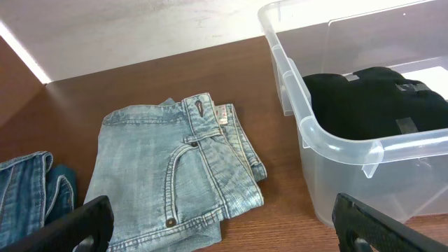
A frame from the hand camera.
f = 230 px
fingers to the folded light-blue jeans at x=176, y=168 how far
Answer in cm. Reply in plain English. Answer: 18.9 cm away.
